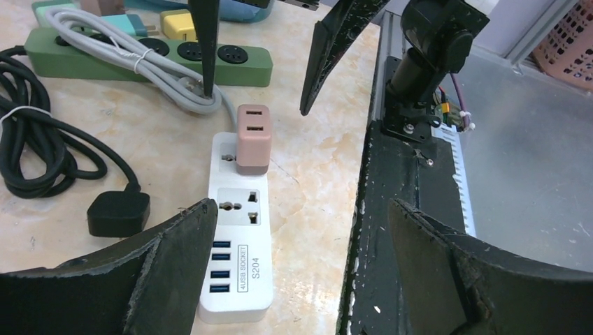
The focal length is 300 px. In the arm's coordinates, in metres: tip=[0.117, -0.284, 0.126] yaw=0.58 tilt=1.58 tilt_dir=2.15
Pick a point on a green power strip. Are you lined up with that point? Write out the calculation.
Green power strip: pixel (58, 61)
Spot straight below the gripper: (276, 273)
Gap right in the picture ≈ -0.232 m
Gap up in the picture ≈ 0.193 m
Picture right, in the arm's axes = (cos(yaw), sin(yaw)) = (cos(0.58), sin(0.58)) = (0.836, 0.548)
Picture up, in the arm's axes = (-sin(yaw), cos(yaw)) = (-0.548, 0.836)
Move = gap right × picture right + gap up × picture up = -0.232 × (0.836, 0.548) + 0.193 × (-0.548, 0.836) = (-0.300, 0.034) m
New position = tip + move = (0.117, -0.284) + (-0.300, 0.034) = (-0.183, -0.250) m
Length of the move = √((-0.300)² + 0.034²) = 0.302 m
Lined up (within 0.02 m)? 0.302 ≥ 0.02, so no
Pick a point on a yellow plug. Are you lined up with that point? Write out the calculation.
Yellow plug: pixel (177, 28)
Spot straight below the gripper: (276, 273)
Gap right in the picture ≈ -0.144 m
Gap up in the picture ≈ 0.298 m
Picture right, in the arm's axes = (cos(yaw), sin(yaw)) = (cos(0.58), sin(0.58)) = (0.836, 0.548)
Picture up, in the arm's axes = (-sin(yaw), cos(yaw)) = (-0.548, 0.836)
Move = gap right × picture right + gap up × picture up = -0.144 × (0.836, 0.548) + 0.298 × (-0.548, 0.836) = (-0.284, 0.170) m
New position = tip + move = (0.117, -0.284) + (-0.284, 0.170) = (-0.167, -0.114) m
Length of the move = √((-0.284)² + 0.170²) = 0.331 m
Lined up (within 0.02 m)? 0.331 ≥ 0.02, so no
